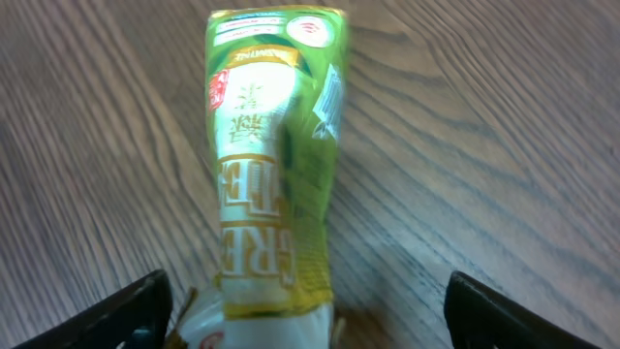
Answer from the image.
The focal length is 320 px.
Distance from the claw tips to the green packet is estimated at 0.073m.
